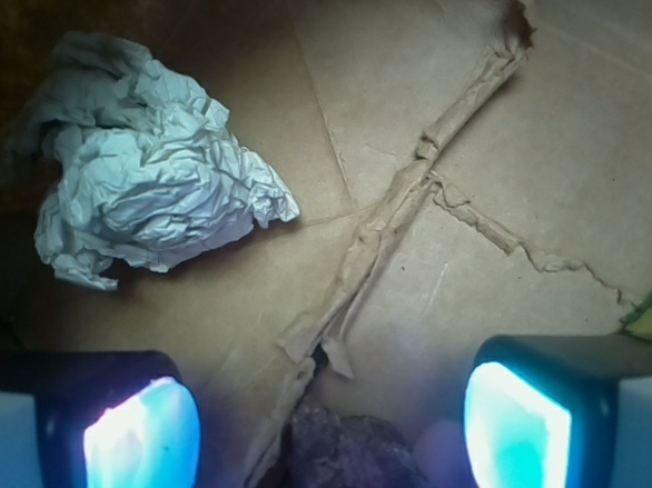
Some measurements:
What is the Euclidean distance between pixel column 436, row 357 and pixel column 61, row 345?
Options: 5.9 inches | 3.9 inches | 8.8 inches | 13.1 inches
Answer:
3.9 inches
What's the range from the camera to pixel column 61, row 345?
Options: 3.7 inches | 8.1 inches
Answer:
3.7 inches
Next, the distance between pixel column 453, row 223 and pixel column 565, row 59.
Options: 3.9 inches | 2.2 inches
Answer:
2.2 inches
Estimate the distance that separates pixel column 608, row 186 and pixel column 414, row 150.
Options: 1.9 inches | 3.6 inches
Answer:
1.9 inches
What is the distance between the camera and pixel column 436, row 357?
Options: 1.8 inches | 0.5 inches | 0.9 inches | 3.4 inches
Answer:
3.4 inches
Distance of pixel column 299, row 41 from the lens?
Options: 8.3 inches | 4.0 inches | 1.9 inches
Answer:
4.0 inches
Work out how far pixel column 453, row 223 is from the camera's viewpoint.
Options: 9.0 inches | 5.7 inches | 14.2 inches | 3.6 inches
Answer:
3.6 inches
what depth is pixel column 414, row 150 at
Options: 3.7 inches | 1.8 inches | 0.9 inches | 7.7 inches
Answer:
3.7 inches
